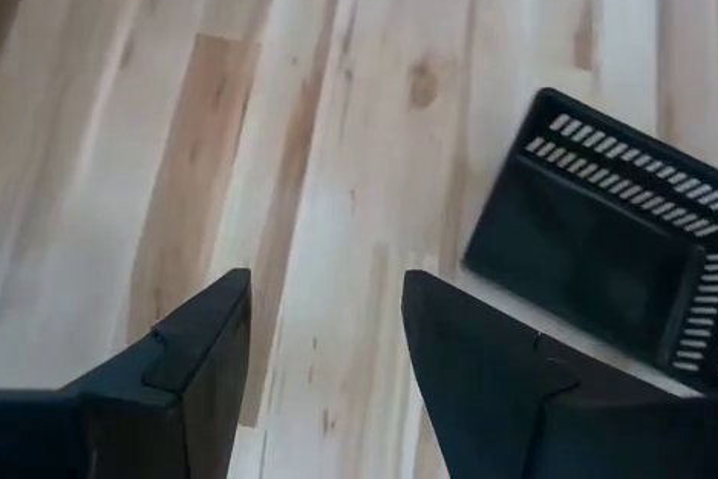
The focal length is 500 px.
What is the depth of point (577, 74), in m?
0.335
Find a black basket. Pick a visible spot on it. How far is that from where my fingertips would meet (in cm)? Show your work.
Where the fingertips would meet: at (337, 295), depth ≈ 11.0 cm
Black basket: at (626, 236), depth ≈ 30.5 cm
Forward = object depth - fingertip depth = 30.5 - 11.0 = 19.5 cm
Right of the fingertips ≈ 19.8 cm
Down from the fingertips ≈ -0.2 cm
Distance = √(forward² + right² + down²) = √(19.5² + 19.8² + (-0.2)²) = 27.8 cm
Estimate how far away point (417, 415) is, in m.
0.278
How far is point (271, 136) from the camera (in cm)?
31.6
